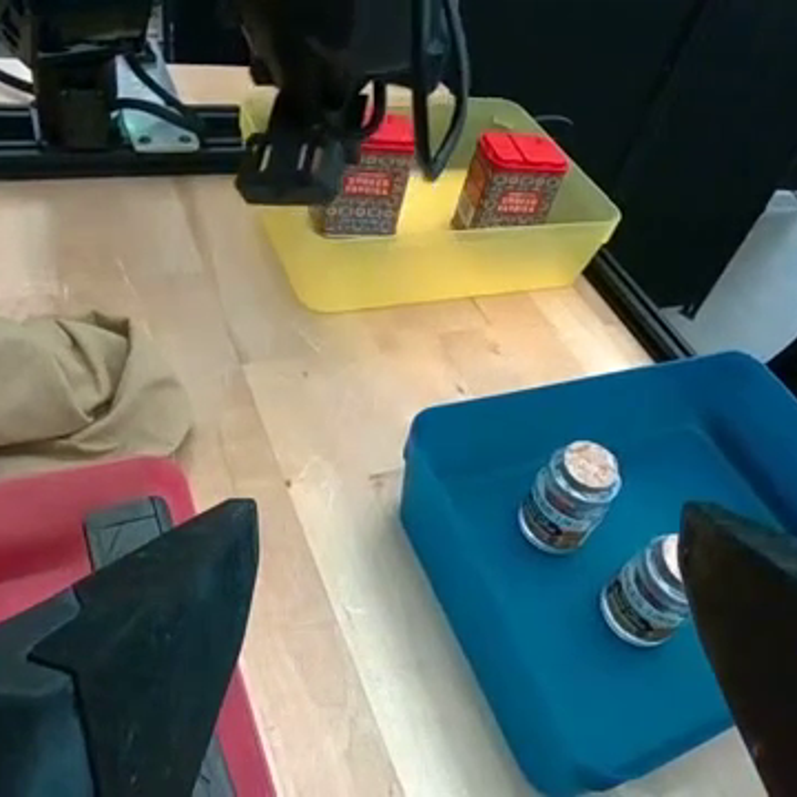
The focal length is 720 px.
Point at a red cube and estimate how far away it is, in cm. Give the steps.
Location: (521, 164)
Edge pixels: (468, 171), (554, 198)
Size in the image = √((554 − 468)² + (198 − 171)²) = 90 px
Actual size ≈ 7.0 cm
Depth = focal length × actual size / size in the image = 720 × 7.0 / 90 = 56.0 cm
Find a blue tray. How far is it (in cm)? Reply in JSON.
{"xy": [605, 707], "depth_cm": 34.7}
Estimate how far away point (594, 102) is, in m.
1.365
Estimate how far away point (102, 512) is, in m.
0.266
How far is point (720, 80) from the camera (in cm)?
141.6
